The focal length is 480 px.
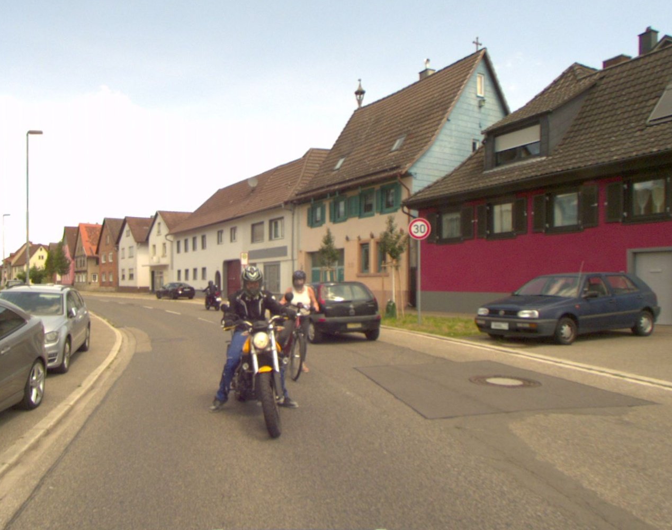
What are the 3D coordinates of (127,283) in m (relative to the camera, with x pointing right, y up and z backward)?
(-27.06, -2.21, -57.66)

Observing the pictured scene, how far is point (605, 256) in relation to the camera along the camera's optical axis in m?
15.9

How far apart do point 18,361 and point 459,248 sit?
17.2 m

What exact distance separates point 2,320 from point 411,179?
19.2m

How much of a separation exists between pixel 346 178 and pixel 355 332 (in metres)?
16.6

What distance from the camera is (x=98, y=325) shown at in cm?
1721

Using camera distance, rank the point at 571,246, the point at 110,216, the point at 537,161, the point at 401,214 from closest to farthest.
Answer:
the point at 571,246 → the point at 537,161 → the point at 401,214 → the point at 110,216

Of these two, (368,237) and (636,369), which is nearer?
(636,369)

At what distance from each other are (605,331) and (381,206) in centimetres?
1333

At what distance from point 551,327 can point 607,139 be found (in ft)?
28.1

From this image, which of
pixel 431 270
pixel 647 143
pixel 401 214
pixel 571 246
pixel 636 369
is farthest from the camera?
pixel 401 214

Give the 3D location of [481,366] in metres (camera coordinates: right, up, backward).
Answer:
(2.38, -1.81, -9.28)

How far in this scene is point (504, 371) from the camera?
28.7ft

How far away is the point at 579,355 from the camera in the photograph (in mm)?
10452

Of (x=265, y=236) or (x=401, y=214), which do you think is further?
(x=265, y=236)

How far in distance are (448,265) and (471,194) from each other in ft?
10.0

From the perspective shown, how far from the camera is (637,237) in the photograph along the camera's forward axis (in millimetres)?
15333

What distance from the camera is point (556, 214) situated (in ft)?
56.2

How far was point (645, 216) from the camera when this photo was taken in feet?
52.5

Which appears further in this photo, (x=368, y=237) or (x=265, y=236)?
(x=265, y=236)

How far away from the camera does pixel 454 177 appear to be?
20980 millimetres

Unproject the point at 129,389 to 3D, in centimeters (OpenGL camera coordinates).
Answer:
(-323, -194, -689)

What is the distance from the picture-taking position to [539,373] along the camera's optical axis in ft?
28.4
